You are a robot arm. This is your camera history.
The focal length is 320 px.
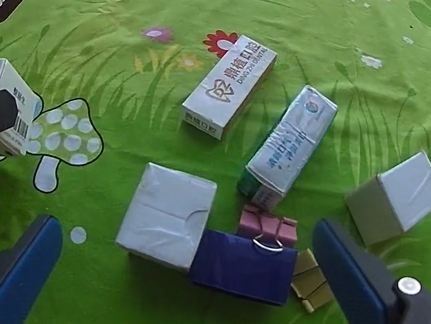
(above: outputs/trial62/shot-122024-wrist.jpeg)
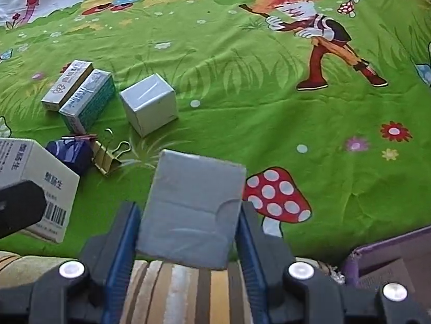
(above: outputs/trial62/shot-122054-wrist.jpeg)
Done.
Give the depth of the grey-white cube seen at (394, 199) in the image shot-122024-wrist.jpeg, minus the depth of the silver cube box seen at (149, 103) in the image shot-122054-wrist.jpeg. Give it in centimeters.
-15.8 cm
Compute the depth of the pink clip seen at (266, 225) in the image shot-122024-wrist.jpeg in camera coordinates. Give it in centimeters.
approx. 16.0 cm
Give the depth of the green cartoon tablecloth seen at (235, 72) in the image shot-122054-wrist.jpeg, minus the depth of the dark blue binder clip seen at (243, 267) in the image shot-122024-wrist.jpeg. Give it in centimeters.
23.2 cm
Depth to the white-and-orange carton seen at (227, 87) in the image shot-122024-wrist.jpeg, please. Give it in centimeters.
approx. 20.2 cm
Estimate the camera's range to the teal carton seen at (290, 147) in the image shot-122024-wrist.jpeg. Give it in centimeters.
approx. 16.2 cm
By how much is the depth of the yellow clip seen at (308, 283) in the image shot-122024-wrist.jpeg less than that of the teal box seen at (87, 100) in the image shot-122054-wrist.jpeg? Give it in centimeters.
17.7 cm
